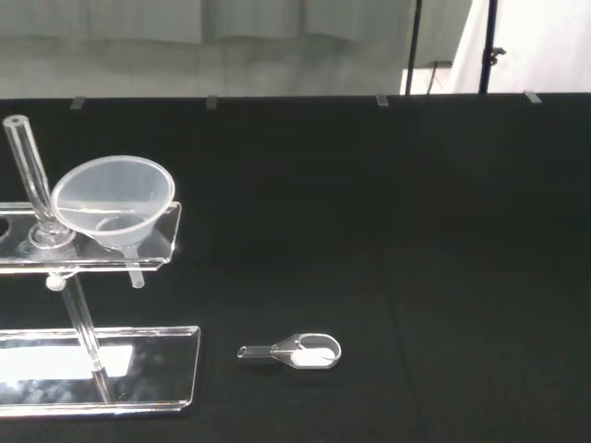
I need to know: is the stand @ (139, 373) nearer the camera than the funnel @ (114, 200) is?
No
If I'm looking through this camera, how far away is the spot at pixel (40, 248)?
The spot at pixel (40, 248) sits about 44.5 centimetres away.
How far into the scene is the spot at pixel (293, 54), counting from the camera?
118.6 centimetres from the camera.
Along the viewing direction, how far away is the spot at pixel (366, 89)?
I'd say 124.6 centimetres.
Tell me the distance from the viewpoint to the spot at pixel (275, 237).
Close to 73.7 centimetres.
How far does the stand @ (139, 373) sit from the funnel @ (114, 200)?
My estimate is 19.8 centimetres.
